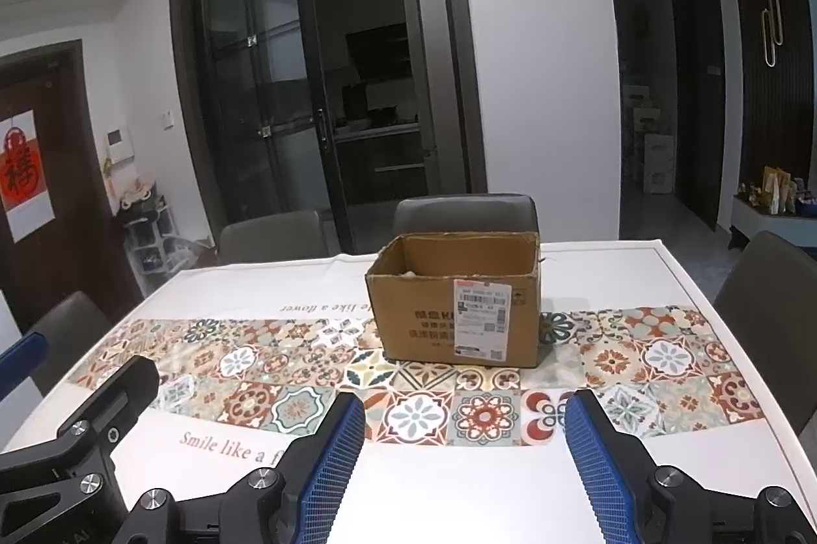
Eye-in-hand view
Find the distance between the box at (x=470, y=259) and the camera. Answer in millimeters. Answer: 641 millimeters
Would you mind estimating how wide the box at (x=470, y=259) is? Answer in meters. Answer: 0.23 meters
